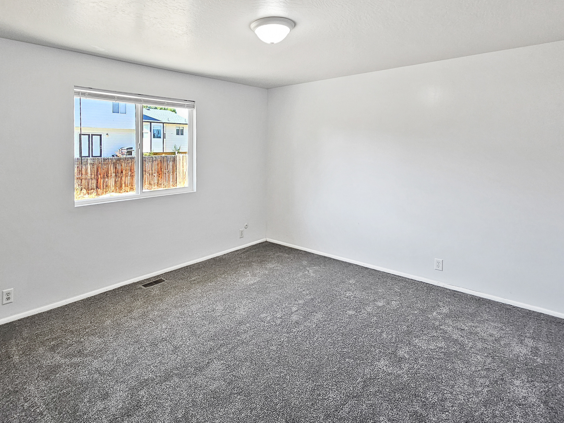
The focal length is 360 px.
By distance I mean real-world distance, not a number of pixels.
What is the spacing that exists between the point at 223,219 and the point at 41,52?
274cm

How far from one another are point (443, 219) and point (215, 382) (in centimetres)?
286

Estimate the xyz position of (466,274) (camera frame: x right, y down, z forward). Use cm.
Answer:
(185, 64, 378)

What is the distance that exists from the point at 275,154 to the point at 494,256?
2994mm

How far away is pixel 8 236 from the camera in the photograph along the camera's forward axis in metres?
2.76

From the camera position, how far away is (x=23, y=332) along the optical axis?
2.63 meters

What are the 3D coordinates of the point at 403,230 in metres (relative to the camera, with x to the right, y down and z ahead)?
(1.35, 0.22, 4.16)

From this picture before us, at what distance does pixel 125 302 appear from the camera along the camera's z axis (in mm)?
3245

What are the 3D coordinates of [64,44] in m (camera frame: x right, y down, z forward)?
(-1.83, -1.40, 2.84)

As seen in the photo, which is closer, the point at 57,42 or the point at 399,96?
the point at 57,42

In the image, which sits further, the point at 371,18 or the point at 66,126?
the point at 66,126

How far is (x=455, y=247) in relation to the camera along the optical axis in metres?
3.82

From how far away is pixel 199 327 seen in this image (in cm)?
285

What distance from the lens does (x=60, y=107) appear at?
9.87 feet

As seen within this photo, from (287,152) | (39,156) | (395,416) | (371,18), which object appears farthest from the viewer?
(287,152)

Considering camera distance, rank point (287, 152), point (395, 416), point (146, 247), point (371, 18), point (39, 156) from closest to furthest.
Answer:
point (395, 416), point (371, 18), point (39, 156), point (146, 247), point (287, 152)

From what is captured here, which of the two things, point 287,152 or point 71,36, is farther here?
point 287,152

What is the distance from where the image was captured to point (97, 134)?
11.1 ft

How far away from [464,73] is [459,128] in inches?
20.3

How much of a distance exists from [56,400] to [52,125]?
2.24m

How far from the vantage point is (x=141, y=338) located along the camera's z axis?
2646 millimetres

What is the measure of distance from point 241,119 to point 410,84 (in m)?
2.15

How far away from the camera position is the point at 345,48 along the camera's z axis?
3.14m
